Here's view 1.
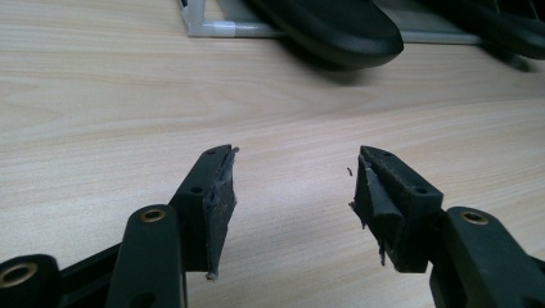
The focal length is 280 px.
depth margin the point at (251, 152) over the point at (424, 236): 3.1 inches
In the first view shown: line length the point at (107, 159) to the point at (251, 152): 2.7 inches
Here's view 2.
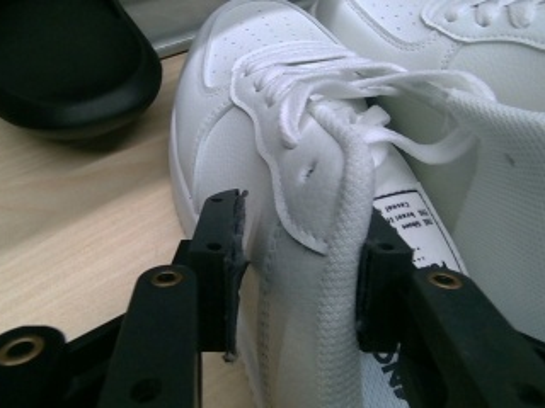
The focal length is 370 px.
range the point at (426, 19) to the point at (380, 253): 6.5 inches
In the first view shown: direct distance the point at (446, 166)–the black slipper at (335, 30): 4.6 inches
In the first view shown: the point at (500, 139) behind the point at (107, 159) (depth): 3.7 inches
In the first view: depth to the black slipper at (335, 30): 7.3 inches
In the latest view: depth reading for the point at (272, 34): 7.0 inches
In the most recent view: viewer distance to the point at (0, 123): 8.0 inches
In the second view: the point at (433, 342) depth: 2.4 inches
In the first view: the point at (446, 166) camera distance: 7.2 inches
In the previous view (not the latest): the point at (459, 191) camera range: 6.7 inches
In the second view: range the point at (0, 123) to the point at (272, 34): 6.4 inches
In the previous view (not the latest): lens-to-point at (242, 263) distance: 4.4 inches
